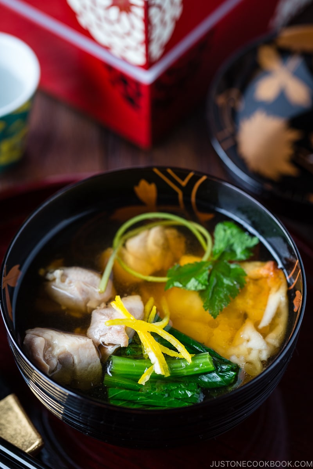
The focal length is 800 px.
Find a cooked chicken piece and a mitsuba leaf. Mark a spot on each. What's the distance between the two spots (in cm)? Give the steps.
Cooked chicken piece: at (148, 253), depth ≈ 33.1 cm
Mitsuba leaf: at (222, 286), depth ≈ 31.4 cm
Offset in the image plane ≈ 3.2 cm
Depth offset = 33.1 − 31.4 = 1.7 cm
Total distance = √(offset in the image plane² + depth offset²) = √(3.2² + 1.7²) = 3.6 cm
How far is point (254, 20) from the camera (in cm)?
45.9
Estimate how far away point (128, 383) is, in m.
0.285
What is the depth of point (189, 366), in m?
0.286
